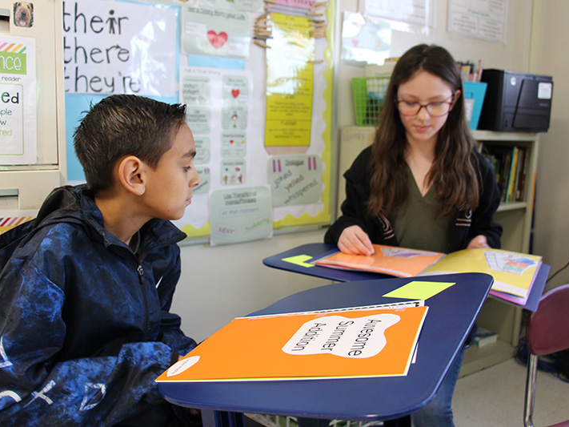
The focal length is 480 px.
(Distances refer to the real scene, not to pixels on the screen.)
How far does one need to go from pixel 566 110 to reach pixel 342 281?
88.5 inches

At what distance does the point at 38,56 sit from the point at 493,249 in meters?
1.34

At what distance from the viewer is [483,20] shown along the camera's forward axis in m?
2.73

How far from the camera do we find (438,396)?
1280 mm

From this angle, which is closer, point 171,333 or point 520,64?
point 171,333

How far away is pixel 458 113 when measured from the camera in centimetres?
167

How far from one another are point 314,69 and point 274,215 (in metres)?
0.65

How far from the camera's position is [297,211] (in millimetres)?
2100

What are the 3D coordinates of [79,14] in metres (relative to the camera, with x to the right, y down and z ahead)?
(-0.64, -0.62, 1.48)

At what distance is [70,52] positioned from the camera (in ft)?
4.87

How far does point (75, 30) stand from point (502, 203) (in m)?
2.14

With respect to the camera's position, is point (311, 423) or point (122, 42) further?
point (122, 42)

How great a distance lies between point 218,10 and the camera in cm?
176

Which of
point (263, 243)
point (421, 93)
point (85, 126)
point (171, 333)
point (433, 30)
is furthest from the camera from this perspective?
point (433, 30)

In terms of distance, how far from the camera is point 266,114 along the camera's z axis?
1.94 metres

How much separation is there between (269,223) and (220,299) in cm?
37

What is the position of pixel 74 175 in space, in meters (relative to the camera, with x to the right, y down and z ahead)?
(-0.67, -0.12, 1.53)

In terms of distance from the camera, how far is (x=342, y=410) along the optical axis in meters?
0.49

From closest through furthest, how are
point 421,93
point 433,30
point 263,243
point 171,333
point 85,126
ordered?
point 85,126 → point 171,333 → point 421,93 → point 263,243 → point 433,30

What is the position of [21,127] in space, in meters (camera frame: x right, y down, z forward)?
(-0.55, -0.18, 1.00)

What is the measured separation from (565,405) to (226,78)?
2049 mm

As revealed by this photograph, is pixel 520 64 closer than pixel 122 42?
No

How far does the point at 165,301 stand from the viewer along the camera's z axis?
3.99 feet
